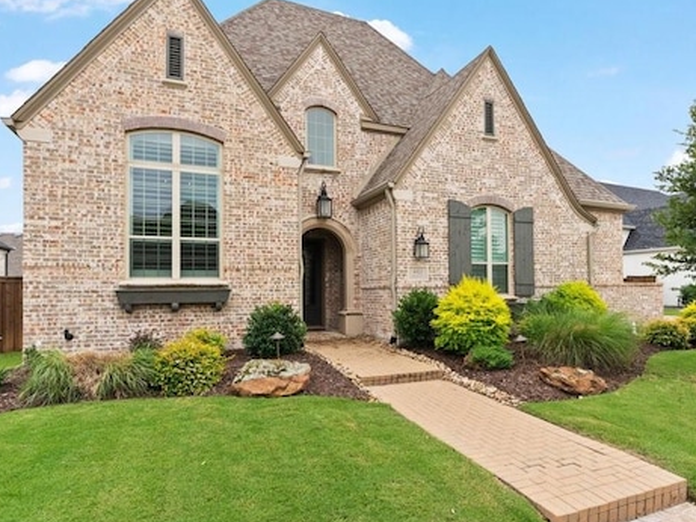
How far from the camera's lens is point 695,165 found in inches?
338

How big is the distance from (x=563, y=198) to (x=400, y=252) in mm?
5732

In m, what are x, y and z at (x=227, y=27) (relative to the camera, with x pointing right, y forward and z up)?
(-3.81, 14.70, 7.42)

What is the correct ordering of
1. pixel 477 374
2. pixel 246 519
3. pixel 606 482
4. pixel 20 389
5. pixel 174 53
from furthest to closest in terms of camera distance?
pixel 174 53, pixel 477 374, pixel 20 389, pixel 606 482, pixel 246 519

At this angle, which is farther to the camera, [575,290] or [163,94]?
[575,290]

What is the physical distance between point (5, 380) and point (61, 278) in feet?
7.15

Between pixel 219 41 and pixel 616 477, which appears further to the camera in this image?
pixel 219 41

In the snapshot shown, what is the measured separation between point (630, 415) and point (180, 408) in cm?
619

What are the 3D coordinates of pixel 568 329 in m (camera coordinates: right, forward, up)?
(4.36, 8.67, -1.36)

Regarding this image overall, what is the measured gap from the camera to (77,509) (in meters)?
3.55

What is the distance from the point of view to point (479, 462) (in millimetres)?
4574

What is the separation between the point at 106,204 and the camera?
9.04 m

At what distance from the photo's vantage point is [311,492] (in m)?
3.78

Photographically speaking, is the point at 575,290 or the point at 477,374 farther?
the point at 575,290

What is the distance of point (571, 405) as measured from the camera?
260 inches

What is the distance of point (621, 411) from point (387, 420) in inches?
138

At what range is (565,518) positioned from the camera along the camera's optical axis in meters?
3.51

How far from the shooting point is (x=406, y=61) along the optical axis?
56.2 ft

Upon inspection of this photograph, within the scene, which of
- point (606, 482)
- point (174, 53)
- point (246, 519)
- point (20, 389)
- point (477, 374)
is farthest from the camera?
point (174, 53)

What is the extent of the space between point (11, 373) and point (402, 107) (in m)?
12.2

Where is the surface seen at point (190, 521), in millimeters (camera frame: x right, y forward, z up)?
(-1156, 3367, -1931)

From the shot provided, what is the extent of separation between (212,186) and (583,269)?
424 inches

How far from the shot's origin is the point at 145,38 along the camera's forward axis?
31.0 feet
